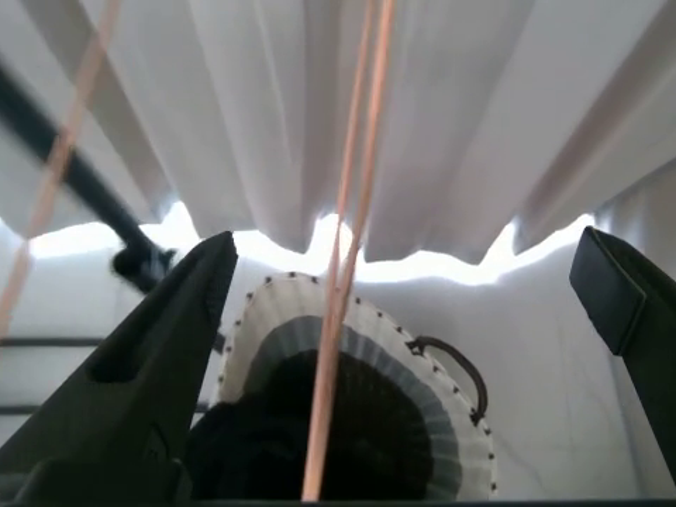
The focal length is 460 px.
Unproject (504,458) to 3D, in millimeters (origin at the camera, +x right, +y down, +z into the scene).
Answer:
(391, 478, 1027)

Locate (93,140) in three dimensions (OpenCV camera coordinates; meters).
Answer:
(-0.438, -0.205, 0.848)

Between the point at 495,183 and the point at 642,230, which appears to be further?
the point at 642,230

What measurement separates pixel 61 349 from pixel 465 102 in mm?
1005

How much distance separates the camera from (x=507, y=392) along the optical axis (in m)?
1.086

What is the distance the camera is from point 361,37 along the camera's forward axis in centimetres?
61.5

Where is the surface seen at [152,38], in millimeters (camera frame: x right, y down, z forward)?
(-248, -291, 629)

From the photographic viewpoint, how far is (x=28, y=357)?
105.3 cm

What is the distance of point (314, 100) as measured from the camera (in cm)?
70.3

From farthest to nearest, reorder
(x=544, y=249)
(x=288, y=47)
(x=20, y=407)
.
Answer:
(x=544, y=249), (x=20, y=407), (x=288, y=47)

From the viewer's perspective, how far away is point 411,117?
72.7cm

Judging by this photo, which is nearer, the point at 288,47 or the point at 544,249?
the point at 288,47

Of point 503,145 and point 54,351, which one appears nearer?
point 503,145

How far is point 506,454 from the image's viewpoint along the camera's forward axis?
40.61 inches

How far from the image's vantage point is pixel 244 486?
557 mm

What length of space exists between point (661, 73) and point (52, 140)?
810 mm

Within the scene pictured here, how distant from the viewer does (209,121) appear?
777mm

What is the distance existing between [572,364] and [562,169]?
0.524 metres

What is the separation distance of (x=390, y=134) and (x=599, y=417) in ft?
2.924

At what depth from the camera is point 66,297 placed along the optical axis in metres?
1.102

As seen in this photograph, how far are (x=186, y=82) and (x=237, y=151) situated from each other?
0.528 ft

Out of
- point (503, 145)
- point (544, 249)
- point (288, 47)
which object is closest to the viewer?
point (288, 47)

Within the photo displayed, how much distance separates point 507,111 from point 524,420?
749 mm
